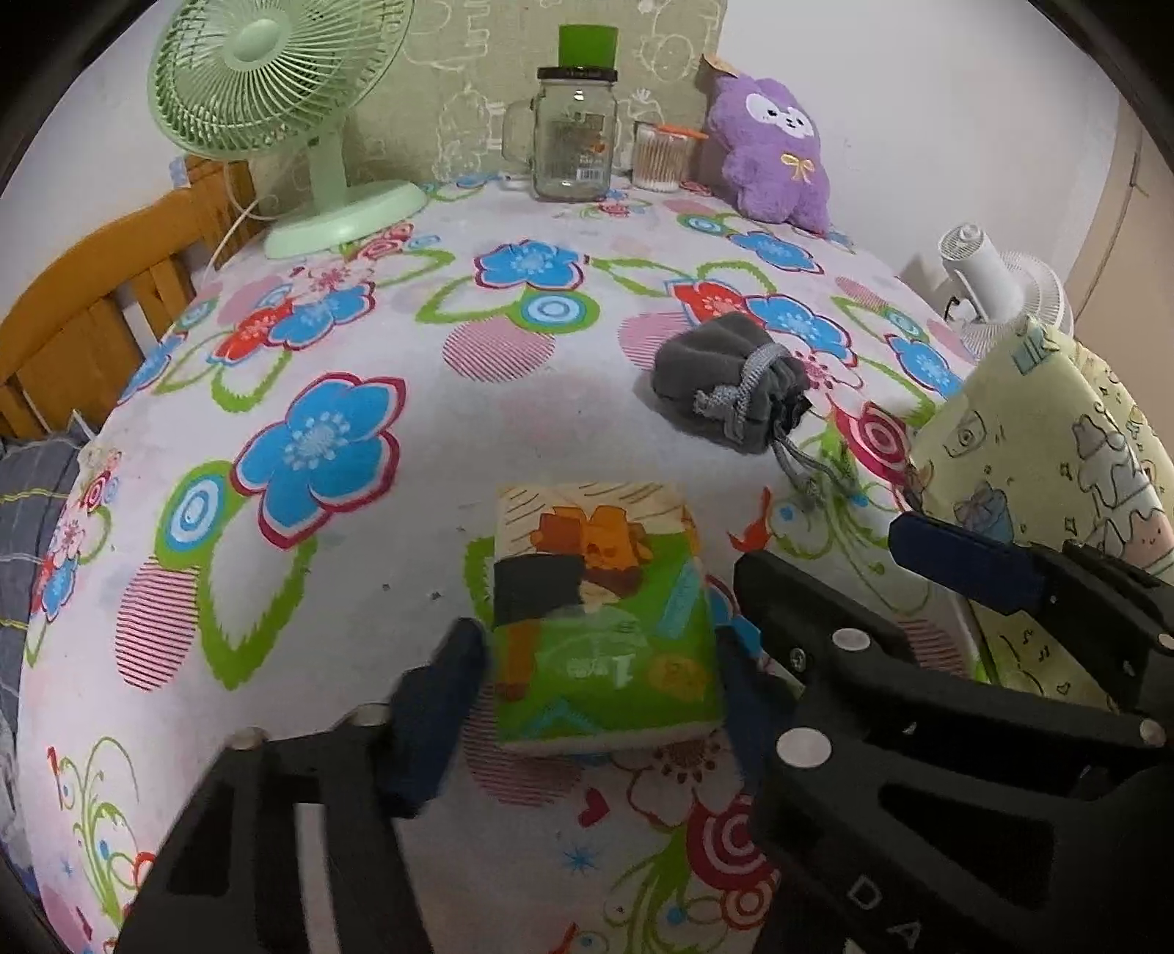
In a depth visualization where nearer surfaces are drawn brighter, which would appear brighter, the purple plush toy or the green printed tissue pack?
(A) the green printed tissue pack
(B) the purple plush toy
Answer: (A) the green printed tissue pack
Towing the purple plush toy and the grey drawstring pouch away from the lens together, is the grey drawstring pouch the trailing one?
(A) yes
(B) no
Answer: (A) yes
Suppose the purple plush toy and a cup placed at the exact middle of the image trade positions. Which way does the cup travel, left or right?
(A) right
(B) left
Answer: (A) right
Using top-left origin pixel coordinates, which of the grey drawstring pouch or the green printed tissue pack has the maximum vertical coordinate?
(A) the green printed tissue pack
(B) the grey drawstring pouch
Answer: (A) the green printed tissue pack
Stitching this image onto the right end of a panorama, would the purple plush toy sit nearer the stitch line than the far edge?
(A) no
(B) yes
Answer: (A) no
